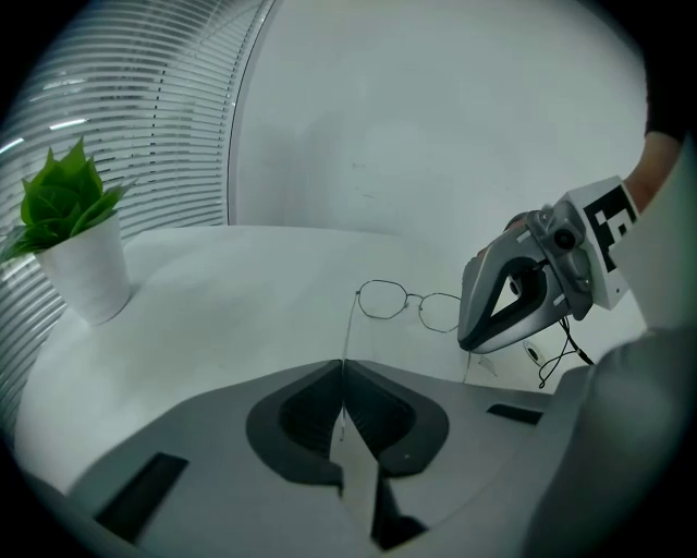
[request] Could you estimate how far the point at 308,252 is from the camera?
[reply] It's 302 mm away.
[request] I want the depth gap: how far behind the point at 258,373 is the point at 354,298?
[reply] 109 mm.
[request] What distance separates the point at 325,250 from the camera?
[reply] Estimated at 326 mm.
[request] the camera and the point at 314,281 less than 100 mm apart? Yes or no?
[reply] no
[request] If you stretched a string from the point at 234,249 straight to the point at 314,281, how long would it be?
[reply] 162 mm or so.
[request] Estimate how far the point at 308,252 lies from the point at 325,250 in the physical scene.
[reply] Close to 38 mm.
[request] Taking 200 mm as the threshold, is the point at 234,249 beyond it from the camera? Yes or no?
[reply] yes
